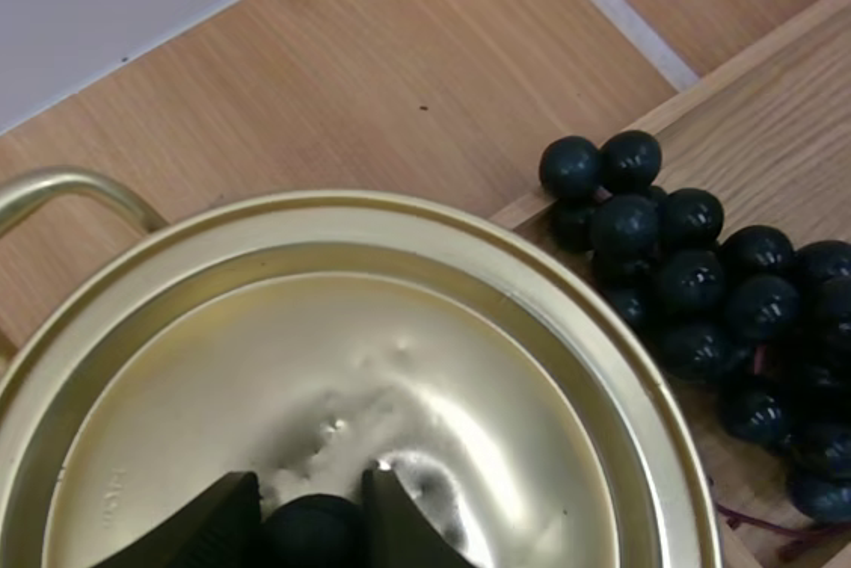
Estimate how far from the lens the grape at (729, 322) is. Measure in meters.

About 0.176 m.

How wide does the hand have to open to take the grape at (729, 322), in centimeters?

Probably around 2.1 cm.

